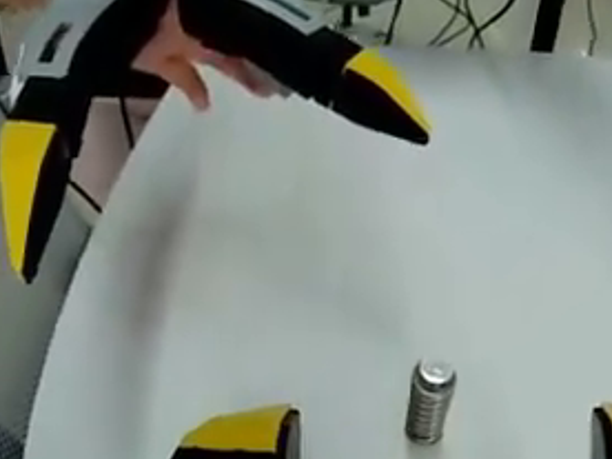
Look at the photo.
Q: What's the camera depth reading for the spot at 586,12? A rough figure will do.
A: 288 centimeters
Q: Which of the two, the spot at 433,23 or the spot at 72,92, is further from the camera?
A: the spot at 433,23
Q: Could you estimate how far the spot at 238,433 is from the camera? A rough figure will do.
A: 10 centimeters
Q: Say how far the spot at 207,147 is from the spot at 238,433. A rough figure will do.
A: 30 centimeters
